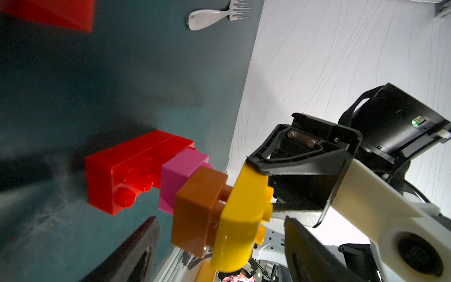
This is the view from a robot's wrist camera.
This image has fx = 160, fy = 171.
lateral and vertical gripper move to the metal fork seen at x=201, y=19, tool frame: left 2 centimeters; up 12 centimeters
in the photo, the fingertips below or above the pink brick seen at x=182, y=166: below
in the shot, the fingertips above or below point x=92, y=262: above
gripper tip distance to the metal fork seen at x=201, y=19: 18 centimeters
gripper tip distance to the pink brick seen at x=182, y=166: 4 centimeters
